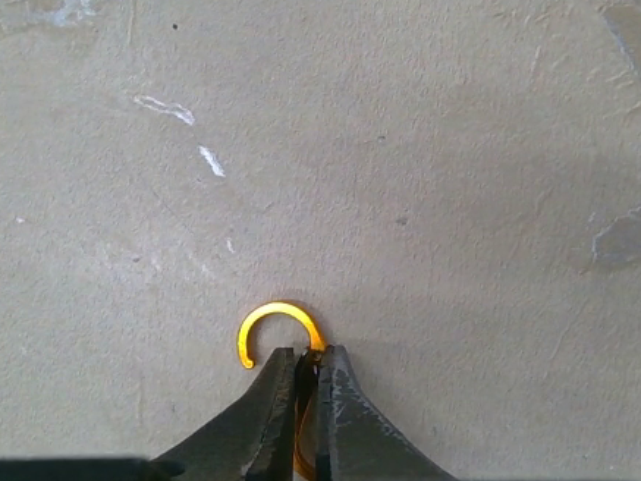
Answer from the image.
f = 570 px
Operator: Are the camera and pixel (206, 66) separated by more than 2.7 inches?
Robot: Yes.
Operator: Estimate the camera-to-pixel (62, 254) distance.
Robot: Roughly 6.2 inches.
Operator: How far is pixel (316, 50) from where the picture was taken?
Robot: Roughly 6.1 inches.
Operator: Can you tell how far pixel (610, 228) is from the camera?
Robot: Roughly 5.9 inches.
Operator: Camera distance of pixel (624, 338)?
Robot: Roughly 5.8 inches.
